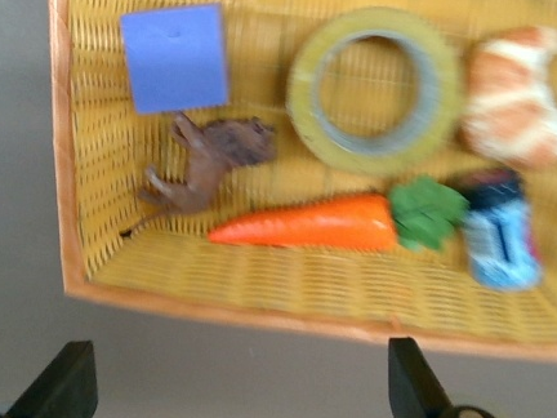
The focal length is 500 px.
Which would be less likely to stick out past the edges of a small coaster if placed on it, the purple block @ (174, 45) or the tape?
The purple block.

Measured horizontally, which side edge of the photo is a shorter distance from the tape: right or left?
Right.

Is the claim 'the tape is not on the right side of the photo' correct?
No.

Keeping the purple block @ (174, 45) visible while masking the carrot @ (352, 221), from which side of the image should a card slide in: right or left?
Right.

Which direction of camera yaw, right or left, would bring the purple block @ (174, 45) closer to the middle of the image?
Left.

